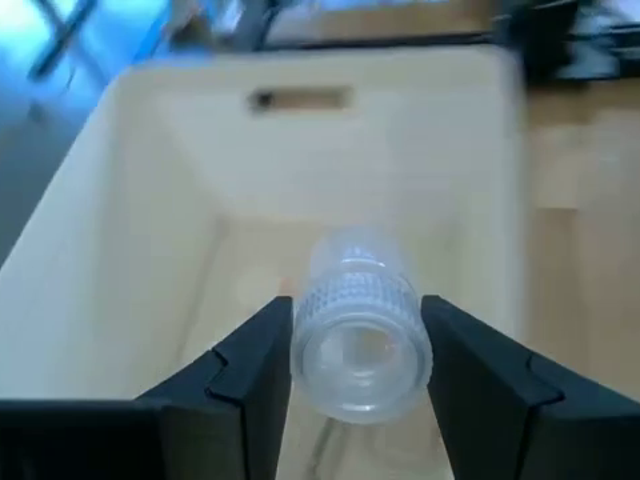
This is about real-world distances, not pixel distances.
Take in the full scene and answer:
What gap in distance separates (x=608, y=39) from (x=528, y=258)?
0.968ft

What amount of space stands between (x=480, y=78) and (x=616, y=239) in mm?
248

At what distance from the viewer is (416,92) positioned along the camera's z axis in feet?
1.01

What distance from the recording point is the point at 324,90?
1.110 feet

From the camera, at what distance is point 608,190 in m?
0.45

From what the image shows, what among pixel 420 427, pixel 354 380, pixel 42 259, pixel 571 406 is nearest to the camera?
pixel 571 406

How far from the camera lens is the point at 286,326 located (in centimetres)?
9.1

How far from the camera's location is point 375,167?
393 mm

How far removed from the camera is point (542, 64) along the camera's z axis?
517 millimetres

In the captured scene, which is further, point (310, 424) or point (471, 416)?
point (310, 424)

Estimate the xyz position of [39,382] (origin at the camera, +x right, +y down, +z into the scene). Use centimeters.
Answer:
(-18.9, 9.6, 28.1)

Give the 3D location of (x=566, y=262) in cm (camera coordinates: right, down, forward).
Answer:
(23.4, 2.1, 41.8)

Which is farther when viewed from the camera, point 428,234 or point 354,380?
point 428,234

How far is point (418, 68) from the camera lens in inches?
11.45

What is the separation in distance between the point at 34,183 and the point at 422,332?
2.24 metres

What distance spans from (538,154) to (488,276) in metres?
0.30

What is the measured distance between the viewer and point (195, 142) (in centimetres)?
39.2
